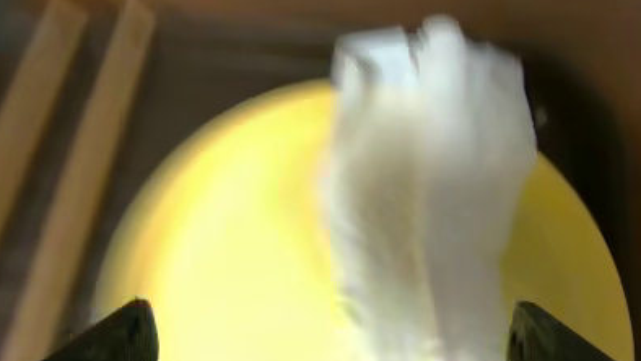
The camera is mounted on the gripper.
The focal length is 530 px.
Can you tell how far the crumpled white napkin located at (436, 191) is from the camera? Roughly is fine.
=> about 19 cm
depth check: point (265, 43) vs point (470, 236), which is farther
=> point (265, 43)
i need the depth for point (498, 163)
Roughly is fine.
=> about 19 cm
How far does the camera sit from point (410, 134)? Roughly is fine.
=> about 19 cm
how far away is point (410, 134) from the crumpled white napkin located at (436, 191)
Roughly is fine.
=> about 2 cm
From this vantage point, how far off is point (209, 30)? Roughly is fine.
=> about 25 cm
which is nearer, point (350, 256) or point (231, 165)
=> point (350, 256)
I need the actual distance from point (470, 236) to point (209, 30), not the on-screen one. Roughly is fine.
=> about 15 cm
